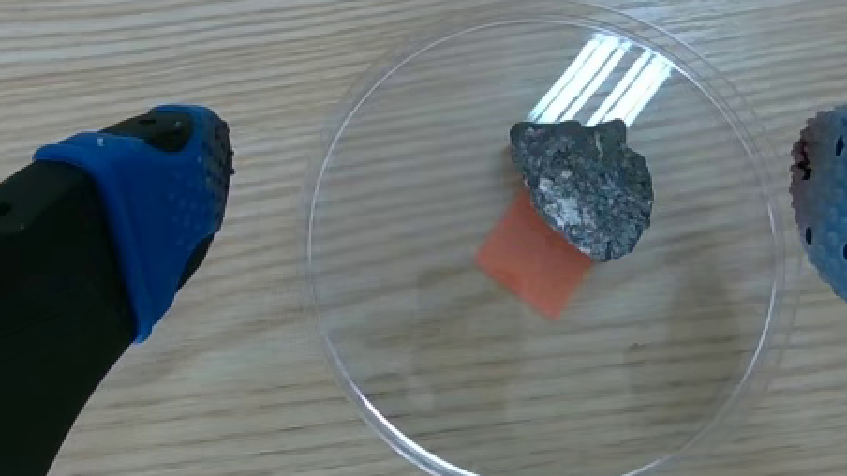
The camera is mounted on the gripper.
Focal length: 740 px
1. Please work out how wide the dark grey mineral at <587, 180> is. Give it in inches.
0.9
